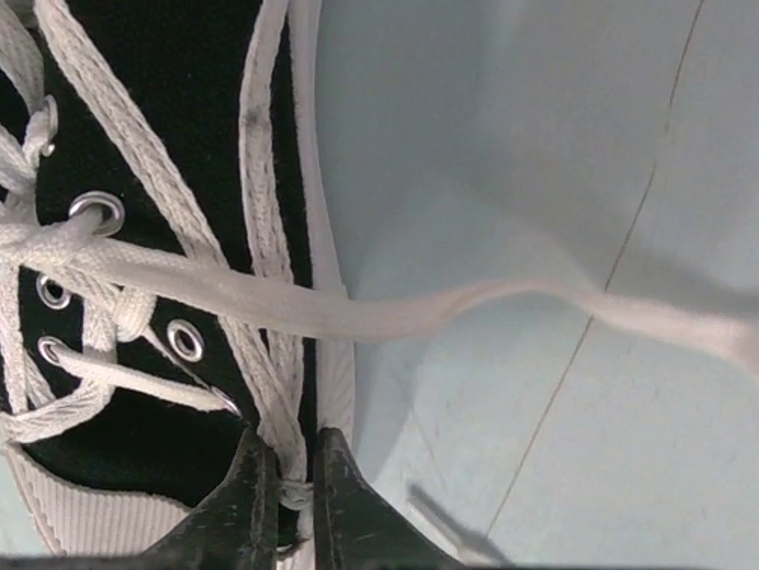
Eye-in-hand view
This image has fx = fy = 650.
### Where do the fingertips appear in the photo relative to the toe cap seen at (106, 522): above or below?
Above.

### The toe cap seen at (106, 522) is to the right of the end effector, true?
No.

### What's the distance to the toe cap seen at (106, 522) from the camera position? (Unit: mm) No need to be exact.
Approx. 158 mm.

